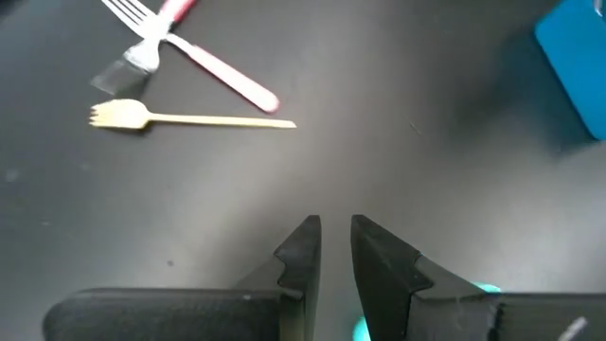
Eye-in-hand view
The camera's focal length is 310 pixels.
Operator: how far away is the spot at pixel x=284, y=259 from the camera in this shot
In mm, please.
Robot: around 71 mm
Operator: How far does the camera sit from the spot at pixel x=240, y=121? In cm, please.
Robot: around 30.0 cm
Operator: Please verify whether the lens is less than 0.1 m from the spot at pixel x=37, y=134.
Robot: nope
